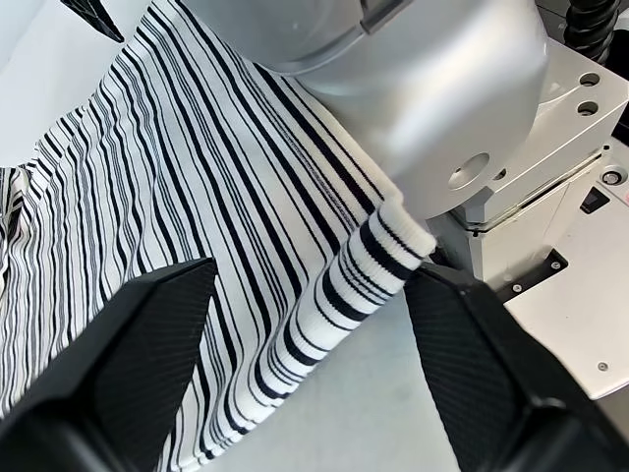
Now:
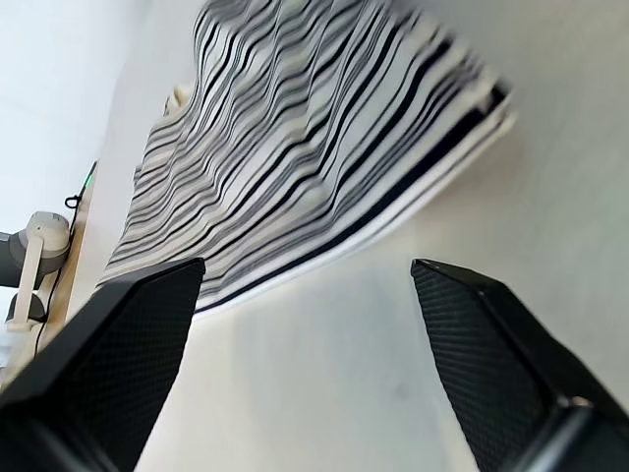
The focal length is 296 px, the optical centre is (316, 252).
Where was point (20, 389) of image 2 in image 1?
on the gripper
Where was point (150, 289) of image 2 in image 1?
on the gripper
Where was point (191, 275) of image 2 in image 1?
on the gripper
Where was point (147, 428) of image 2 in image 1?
on the gripper
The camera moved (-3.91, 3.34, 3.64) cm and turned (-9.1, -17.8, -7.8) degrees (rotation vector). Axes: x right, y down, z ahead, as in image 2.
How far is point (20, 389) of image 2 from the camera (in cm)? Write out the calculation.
Match in image 1: it moves with the camera, so can't triangulate
Depth ≈ 4.3 cm
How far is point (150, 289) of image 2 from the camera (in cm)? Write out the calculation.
Match in image 1: it moves with the camera, so can't triangulate
Depth ≈ 6.9 cm
